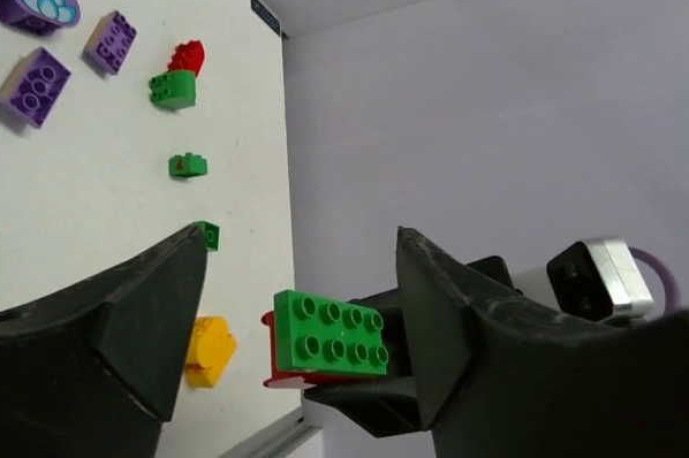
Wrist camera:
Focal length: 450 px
the green brick near (325, 336) left/right from fingers: 1.0 cm to the right.
the green lego near (174, 89) L/R: Left.
